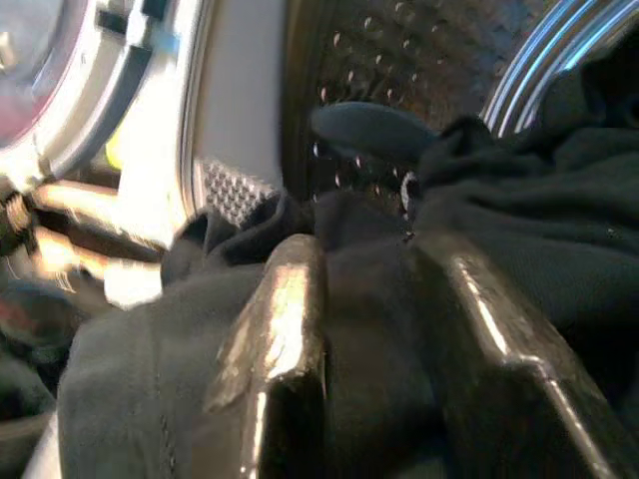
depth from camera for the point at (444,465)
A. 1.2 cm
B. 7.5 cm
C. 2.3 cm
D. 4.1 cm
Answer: B
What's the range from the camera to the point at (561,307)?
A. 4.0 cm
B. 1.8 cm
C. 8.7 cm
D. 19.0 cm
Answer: C
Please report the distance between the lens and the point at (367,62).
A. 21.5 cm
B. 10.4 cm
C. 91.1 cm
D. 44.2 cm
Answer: D
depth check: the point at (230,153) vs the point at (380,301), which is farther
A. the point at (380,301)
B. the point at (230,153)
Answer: B
